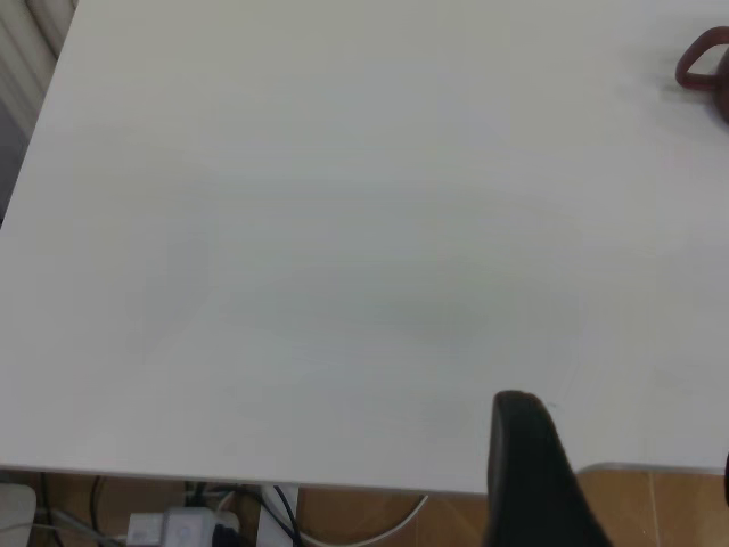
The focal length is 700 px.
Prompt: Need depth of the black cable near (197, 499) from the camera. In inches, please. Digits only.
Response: 44.8

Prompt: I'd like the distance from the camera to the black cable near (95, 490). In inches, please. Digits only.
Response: 45.5

